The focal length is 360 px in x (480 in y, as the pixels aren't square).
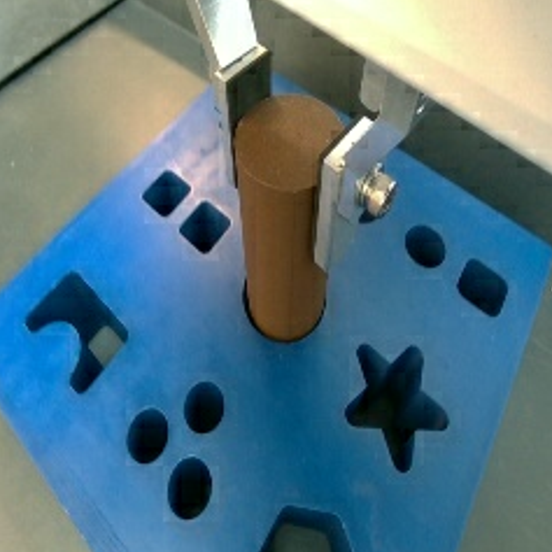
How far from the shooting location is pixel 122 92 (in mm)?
334

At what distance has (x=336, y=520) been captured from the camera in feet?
0.493

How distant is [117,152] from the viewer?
0.986 feet

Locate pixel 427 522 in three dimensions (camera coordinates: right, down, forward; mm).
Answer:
(61, 75, 146)

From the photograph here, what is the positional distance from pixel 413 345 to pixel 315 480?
69 mm

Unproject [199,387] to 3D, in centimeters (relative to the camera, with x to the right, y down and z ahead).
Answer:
(-3.6, 4.0, 17.1)

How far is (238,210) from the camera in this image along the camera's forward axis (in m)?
0.212

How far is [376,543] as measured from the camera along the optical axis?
143 mm

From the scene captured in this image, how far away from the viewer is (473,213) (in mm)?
214

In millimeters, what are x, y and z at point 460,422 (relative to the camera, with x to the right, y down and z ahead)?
(82, 49, 163)

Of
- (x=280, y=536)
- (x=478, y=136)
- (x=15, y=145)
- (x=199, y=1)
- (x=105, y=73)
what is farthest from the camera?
(x=105, y=73)

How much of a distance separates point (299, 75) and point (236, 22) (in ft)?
0.674

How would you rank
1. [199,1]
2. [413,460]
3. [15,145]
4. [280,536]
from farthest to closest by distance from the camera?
1. [15,145]
2. [280,536]
3. [413,460]
4. [199,1]

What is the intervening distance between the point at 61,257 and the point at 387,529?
7.55 inches

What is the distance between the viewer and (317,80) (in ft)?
1.006

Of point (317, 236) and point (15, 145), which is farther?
point (15, 145)

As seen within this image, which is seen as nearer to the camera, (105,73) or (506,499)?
(506,499)

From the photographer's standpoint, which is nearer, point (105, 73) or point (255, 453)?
point (255, 453)

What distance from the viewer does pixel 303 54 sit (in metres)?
0.303

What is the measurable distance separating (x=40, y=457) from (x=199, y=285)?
0.299ft

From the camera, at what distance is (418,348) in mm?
178

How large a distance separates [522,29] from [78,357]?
18.8 centimetres

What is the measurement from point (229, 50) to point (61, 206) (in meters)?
0.215
